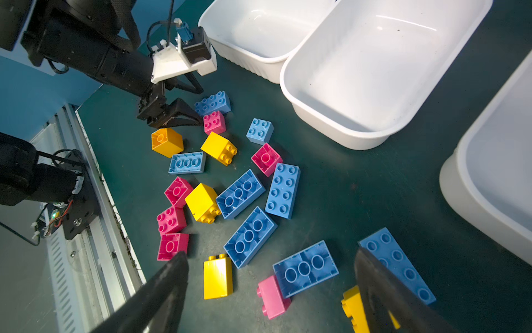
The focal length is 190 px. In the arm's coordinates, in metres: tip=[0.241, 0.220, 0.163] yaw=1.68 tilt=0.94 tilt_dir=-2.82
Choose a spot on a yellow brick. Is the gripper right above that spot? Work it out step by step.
Yellow brick: pixel (219, 147)
Where the gripper would land: (298, 253)
Error right in the picture: about -0.110 m
Error up in the picture: about 0.137 m
Picture right, in the arm's axes = (cos(yaw), sin(yaw)) = (cos(1.68), sin(1.68)) = (-0.109, 0.994)
Picture up, in the arm's axes = (-sin(yaw), cos(yaw)) = (-0.994, -0.109)
Move = error right * picture right + error up * picture up = -0.110 * (-0.109, 0.994) + 0.137 * (-0.994, -0.109) = (-0.124, -0.124) m
Target = tip + move = (0.241, 0.220) + (-0.124, -0.124) = (0.117, 0.096) m
Distance to move = sqrt((-0.124)^2 + (-0.124)^2) = 0.175 m
Lined up (within 0.02 m)? 0.175 >= 0.02, so no
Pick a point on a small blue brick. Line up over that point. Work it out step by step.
Small blue brick: pixel (257, 228)
Where the gripper would land: (298, 253)
Error right in the picture: about -0.050 m
Error up in the picture: about 0.027 m
Picture right, in the arm's axes = (cos(yaw), sin(yaw)) = (cos(1.68), sin(1.68)) = (-0.109, 0.994)
Picture up, in the arm's axes = (-sin(yaw), cos(yaw)) = (-0.994, -0.109)
Move = error right * picture right + error up * picture up = -0.050 * (-0.109, 0.994) + 0.027 * (-0.994, -0.109) = (-0.021, -0.053) m
Target = tip + move = (0.241, 0.220) + (-0.021, -0.053) = (0.220, 0.167) m
Distance to move = sqrt((-0.021)^2 + (-0.053)^2) = 0.057 m
Lined up before moving (within 0.02 m)? 0.057 >= 0.02, so no
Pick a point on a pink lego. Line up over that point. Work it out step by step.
Pink lego: pixel (266, 157)
Where the gripper would land: (298, 253)
Error right in the picture: about -0.037 m
Error up in the picture: about 0.117 m
Picture right, in the arm's axes = (cos(yaw), sin(yaw)) = (cos(1.68), sin(1.68)) = (-0.109, 0.994)
Picture up, in the arm's axes = (-sin(yaw), cos(yaw)) = (-0.994, -0.109)
Move = error right * picture right + error up * picture up = -0.037 * (-0.109, 0.994) + 0.117 * (-0.994, -0.109) = (-0.112, -0.050) m
Target = tip + move = (0.241, 0.220) + (-0.112, -0.050) = (0.129, 0.170) m
Distance to move = sqrt((-0.112)^2 + (-0.050)^2) = 0.123 m
Lined up before moving (within 0.02 m)? 0.123 >= 0.02, so no
